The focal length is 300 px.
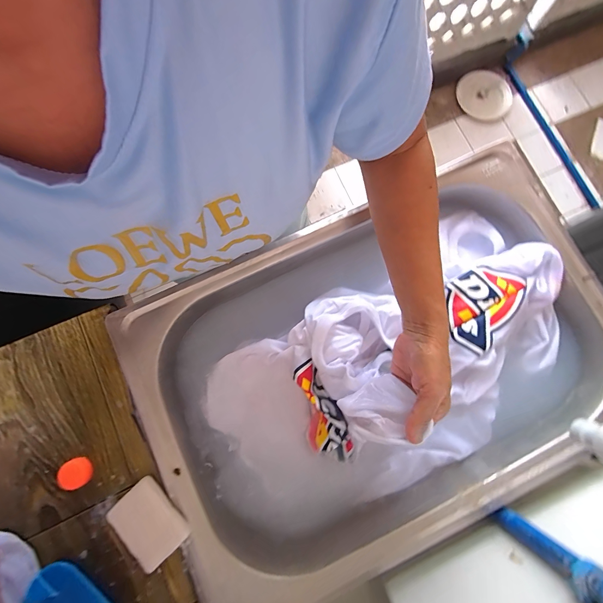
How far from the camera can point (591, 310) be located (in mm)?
405

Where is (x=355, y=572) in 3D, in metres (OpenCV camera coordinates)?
(0.062, 0.312, 0.352)

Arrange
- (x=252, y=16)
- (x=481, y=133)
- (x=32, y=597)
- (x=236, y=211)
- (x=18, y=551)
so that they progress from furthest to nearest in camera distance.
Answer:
(x=481, y=133), (x=18, y=551), (x=32, y=597), (x=236, y=211), (x=252, y=16)

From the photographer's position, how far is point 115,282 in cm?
23.8

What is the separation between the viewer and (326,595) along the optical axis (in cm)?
34.5

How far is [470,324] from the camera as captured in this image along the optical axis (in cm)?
40.5

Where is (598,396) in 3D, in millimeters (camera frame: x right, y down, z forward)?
(376, 120, 386)

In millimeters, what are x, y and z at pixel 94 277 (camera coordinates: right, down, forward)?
(-148, -17, 218)

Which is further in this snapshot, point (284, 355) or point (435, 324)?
point (284, 355)

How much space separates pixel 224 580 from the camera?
33.3 cm

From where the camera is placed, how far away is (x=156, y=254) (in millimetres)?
229

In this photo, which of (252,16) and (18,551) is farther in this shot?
(18,551)

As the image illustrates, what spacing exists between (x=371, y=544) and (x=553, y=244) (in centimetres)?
45.0

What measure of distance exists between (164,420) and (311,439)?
19.4cm

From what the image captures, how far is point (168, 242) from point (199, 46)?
120mm

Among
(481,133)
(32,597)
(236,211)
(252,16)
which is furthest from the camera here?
(481,133)

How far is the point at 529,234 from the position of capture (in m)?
0.434

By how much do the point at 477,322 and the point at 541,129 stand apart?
1499 mm

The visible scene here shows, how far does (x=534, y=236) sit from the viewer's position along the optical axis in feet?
1.410

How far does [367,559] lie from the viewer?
1.164 feet

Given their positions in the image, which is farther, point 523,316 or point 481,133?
point 481,133

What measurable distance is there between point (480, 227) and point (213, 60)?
44.7 cm

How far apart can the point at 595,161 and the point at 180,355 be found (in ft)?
5.945
